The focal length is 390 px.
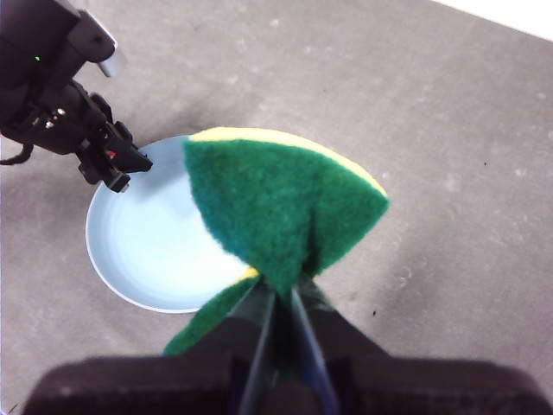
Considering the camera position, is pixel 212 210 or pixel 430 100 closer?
pixel 212 210

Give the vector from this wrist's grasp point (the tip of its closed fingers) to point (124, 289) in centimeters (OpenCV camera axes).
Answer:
(-15.3, 5.4, 24.3)

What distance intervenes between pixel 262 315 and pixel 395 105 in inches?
18.96

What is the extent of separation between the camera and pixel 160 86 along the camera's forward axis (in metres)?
0.542

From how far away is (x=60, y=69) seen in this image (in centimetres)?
30.6

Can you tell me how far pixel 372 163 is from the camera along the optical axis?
1.555 feet

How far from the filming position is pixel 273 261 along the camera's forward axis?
11.9 cm

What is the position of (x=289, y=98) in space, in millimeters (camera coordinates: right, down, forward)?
(8, -146, 531)

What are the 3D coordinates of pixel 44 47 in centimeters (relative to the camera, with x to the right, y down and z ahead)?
(-17.6, -11.7, 28.8)

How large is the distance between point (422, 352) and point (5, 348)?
0.386 metres

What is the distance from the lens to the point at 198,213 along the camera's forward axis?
43.2 cm

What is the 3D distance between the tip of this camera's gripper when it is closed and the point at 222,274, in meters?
0.271

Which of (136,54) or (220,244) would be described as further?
(136,54)

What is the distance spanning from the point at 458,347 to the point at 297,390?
35.1 centimetres

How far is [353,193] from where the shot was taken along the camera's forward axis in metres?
0.123

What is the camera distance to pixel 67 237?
0.422 metres

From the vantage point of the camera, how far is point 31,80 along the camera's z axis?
303 millimetres

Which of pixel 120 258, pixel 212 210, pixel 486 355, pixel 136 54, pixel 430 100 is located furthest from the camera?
pixel 136 54

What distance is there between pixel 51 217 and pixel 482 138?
1.708 feet

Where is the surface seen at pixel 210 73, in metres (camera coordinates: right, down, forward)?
(-0.104, -0.190, 0.557)

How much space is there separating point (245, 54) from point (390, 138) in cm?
25.0

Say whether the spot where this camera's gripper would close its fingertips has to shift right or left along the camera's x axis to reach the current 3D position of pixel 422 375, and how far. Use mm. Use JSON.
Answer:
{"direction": "right", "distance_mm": 20}

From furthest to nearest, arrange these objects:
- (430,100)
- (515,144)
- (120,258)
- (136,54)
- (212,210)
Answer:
(136,54) → (430,100) → (515,144) → (120,258) → (212,210)

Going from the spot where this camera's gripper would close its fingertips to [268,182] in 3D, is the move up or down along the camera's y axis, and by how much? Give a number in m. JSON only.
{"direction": "up", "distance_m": 0.033}

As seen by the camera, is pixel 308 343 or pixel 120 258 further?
pixel 120 258

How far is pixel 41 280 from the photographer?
1.300 ft

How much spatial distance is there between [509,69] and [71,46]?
0.558 meters
